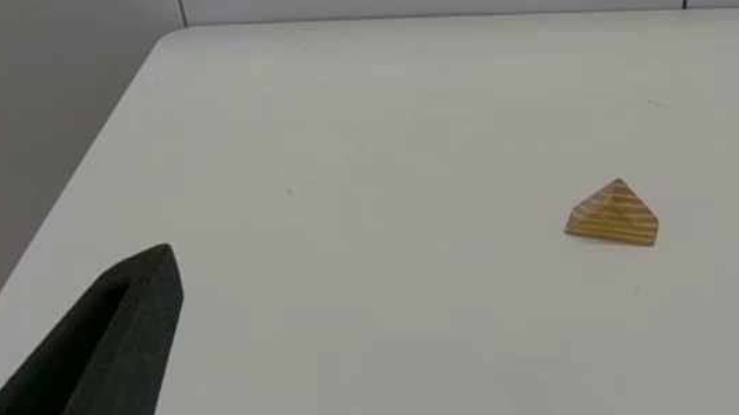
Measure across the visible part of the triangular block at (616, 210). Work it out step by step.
True size ≈ 4.2 cm
Endpoints: (577, 205), (655, 216)
Size in pixels = √((655 − 577)² + (216 − 205)²) = 79 px
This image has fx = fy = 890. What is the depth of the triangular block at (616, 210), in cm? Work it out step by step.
Depth = focal length × true size ÷ size in pixels = 890 × 4.2 ÷ 79 = 47.3 cm
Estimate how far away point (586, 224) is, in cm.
48.3
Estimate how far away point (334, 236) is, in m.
0.490
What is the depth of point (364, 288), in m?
0.454
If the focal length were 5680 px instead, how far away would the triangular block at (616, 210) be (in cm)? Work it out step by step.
Depth = focal length × true size ÷ size in pixels = 5680 × 4.2 ÷ 79 = 302.0 cm
